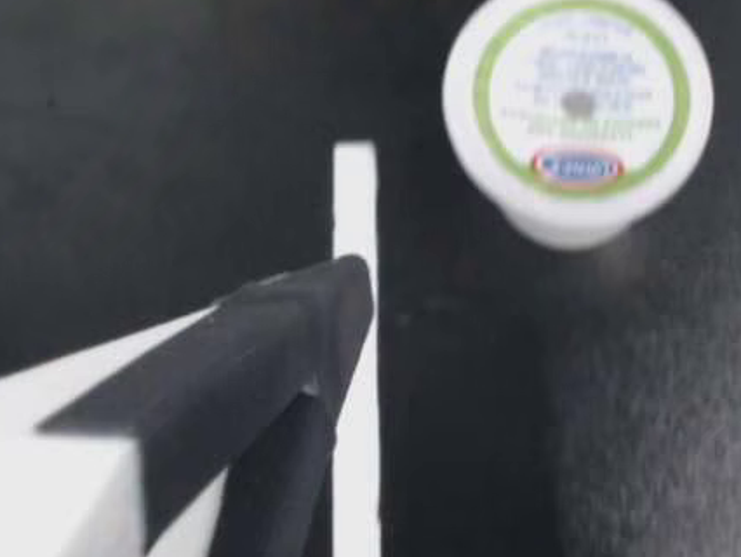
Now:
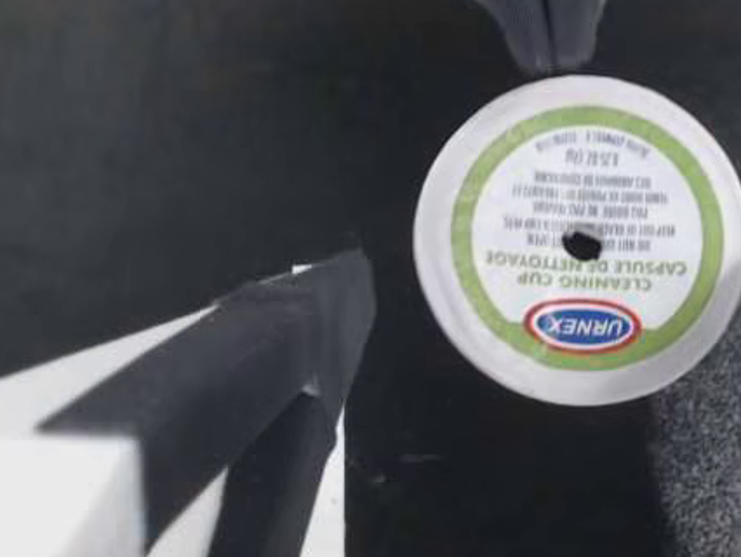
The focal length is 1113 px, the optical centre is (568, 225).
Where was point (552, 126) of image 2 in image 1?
[555, 10]
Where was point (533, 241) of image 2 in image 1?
[538, 101]
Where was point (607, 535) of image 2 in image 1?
[591, 368]
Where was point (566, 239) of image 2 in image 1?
[564, 100]
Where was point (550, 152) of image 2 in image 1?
[553, 31]
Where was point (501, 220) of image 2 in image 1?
[514, 84]
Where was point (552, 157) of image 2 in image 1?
[555, 35]
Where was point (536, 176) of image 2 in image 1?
[542, 50]
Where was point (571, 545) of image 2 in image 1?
[560, 376]
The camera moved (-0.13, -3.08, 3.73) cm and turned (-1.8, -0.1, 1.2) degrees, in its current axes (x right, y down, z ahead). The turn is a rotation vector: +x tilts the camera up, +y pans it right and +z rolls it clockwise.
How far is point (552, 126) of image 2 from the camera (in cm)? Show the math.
Same point in image 1: (555, 10)
Lens distortion: small
Without the rotation = (555, 10) rotated by (1.8, 0.1, -1.2) degrees = (552, -26)
Disparity in y = -26 - 126 = -152 px
Pixels from centre = -26 - 225 = -251 px
Depth = (focal length * move down - pixels from centre * move ahead) / disparity = (1113 * (-3.08) - (-251) * 3.73) / (-152) = (-3428.04 - (-936.23)) / (-152) = -2491.81 / (-152) = 16.4 cm
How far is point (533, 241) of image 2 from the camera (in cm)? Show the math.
Same point in image 1: (538, 101)
Lens distortion: small
Without the rotation = (538, 101) rotated by (1.8, 0.1, -1.2) degrees = (537, 66)
Disparity in y = 66 - 241 = -175 px
Pixels from centre = 66 - 225 = -159 px
Depth = (focal length * move down - pixels from centre * move ahead) / disparity = (1113 * (-3.08) - (-159) * 3.73) / (-175) = (-3428.04 - (-593.07)) / (-175) = -2834.97 / (-175) = 16.2 cm
